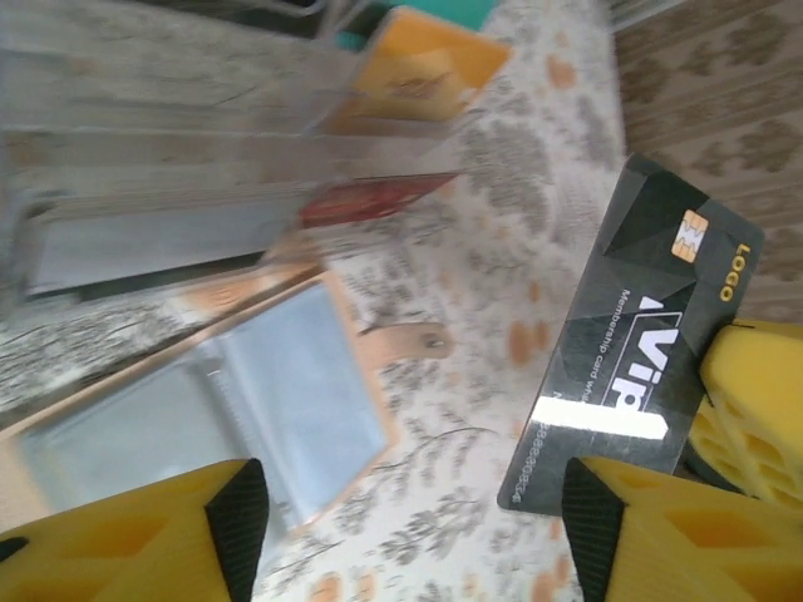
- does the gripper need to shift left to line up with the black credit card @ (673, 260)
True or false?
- False.
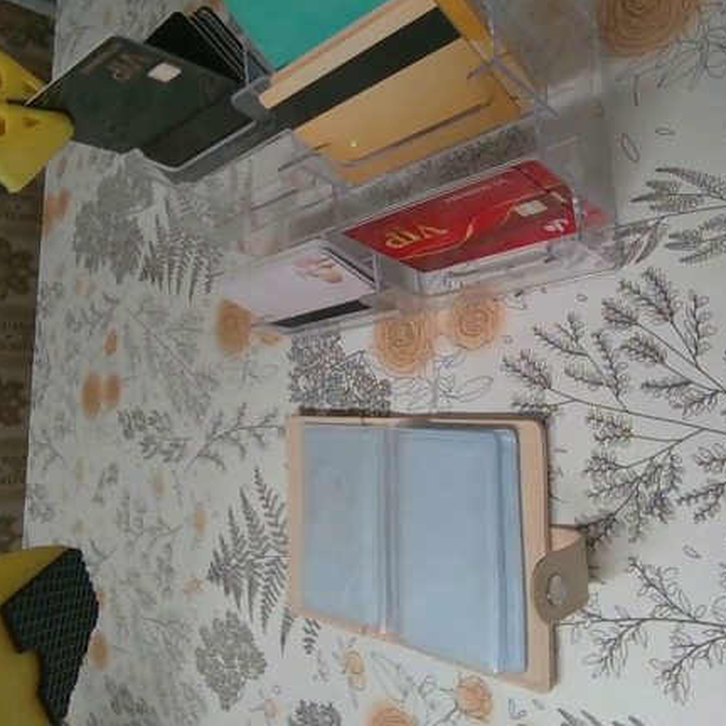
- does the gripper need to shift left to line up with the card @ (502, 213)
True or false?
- False.
